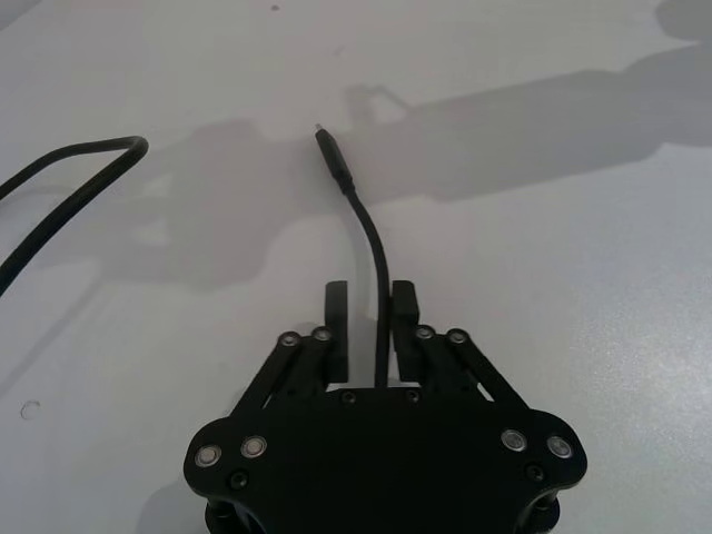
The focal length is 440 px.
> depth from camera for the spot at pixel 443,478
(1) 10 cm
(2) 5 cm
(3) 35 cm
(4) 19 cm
(1) 10 cm
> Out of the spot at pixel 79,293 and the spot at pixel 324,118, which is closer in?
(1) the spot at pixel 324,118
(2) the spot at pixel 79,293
(2) the spot at pixel 79,293
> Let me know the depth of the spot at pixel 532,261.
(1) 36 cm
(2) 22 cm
(2) 22 cm
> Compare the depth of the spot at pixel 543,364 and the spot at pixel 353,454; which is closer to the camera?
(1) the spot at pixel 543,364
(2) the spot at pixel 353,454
(2) the spot at pixel 353,454
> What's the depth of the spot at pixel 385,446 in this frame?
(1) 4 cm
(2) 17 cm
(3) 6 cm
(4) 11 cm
(4) 11 cm
